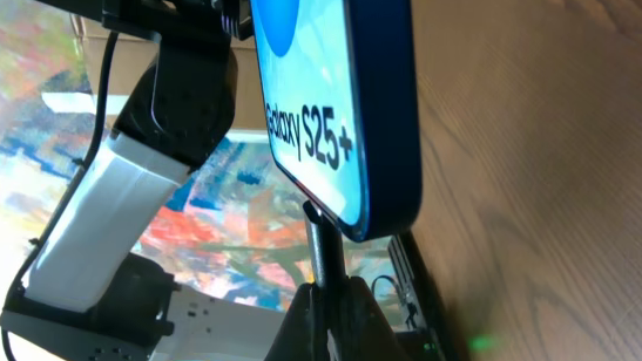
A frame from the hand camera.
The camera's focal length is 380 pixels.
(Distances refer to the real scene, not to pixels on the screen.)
What is the Euclidean distance between the spot at pixel (543, 312) and the spot at pixel (8, 26)? About 98.6 cm.
distance camera the spot at pixel (126, 245) About 28.1 cm.
dist the spot at pixel (331, 304) to the spot at pixel (141, 290)? About 31.7 cm.
The spot at pixel (8, 26) is how far from the camera? About 72.4 cm.
which one is more distant the spot at pixel (543, 312) or the spot at pixel (608, 348) The spot at pixel (543, 312).
how far behind the spot at pixel (331, 304), depth-wise, is the spot at pixel (141, 290)? About 26.2 cm.
Give me the depth of the spot at pixel (123, 224). About 27.0 cm.
Determine the distance from the spot at pixel (608, 348) to the spot at pixel (126, 245). About 35.9 cm.
